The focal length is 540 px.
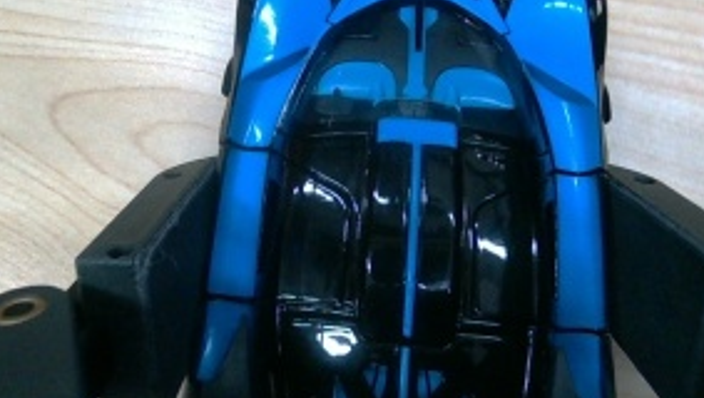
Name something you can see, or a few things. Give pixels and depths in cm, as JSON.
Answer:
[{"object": "glossy blue-and-black toy car", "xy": [414, 123], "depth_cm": 7.4}, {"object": "wooden table", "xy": [6, 98], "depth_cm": 11.9}]

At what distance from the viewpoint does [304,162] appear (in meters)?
0.078

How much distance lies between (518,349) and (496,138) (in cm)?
2.9

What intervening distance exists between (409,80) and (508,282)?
0.104 feet

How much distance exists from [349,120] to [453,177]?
1.7 cm

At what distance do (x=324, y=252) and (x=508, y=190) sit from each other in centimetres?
2.7

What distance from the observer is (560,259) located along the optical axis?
74mm

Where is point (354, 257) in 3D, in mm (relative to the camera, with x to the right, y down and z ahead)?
(0, 8, 73)

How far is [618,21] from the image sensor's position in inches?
4.76

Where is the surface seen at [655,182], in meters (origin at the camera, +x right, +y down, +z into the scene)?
(0.045, -0.002, 0.080)

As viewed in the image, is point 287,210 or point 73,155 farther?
point 73,155

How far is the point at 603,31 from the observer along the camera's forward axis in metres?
0.083

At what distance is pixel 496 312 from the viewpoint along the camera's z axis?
0.073m

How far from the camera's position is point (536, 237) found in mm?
76

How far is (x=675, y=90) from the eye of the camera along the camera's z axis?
0.116 metres

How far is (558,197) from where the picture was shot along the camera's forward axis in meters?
0.076
